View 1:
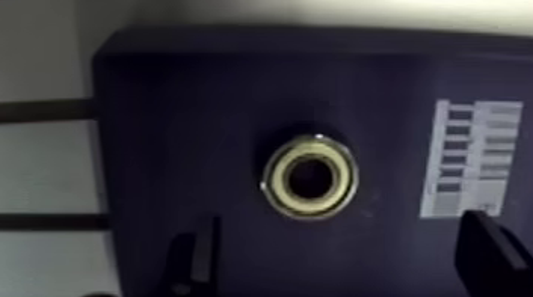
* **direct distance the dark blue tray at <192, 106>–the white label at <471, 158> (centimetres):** 10.8
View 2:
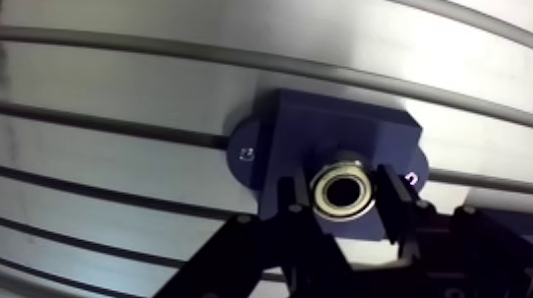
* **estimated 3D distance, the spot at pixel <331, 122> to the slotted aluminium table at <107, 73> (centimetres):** 12.5
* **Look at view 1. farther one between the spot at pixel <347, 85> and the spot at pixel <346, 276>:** spot at pixel <346, 276>
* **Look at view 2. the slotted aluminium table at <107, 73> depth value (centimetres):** 19.5
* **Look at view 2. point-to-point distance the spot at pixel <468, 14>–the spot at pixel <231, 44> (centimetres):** 13.4
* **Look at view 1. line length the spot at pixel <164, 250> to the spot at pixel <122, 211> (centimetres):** 3.5
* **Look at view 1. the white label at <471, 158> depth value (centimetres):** 21.5
